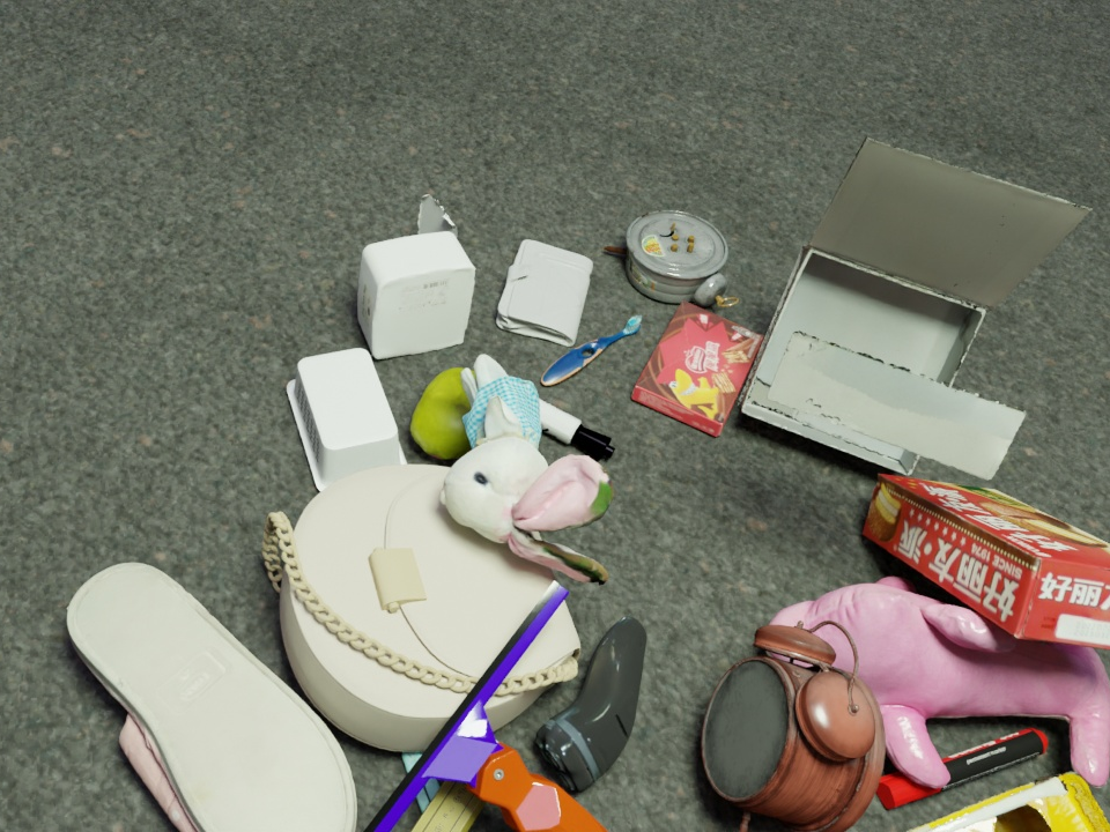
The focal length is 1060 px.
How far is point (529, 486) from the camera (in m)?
0.740
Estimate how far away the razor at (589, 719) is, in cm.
79.0
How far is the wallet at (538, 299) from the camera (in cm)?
105.5
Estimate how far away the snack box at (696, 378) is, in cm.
101.9
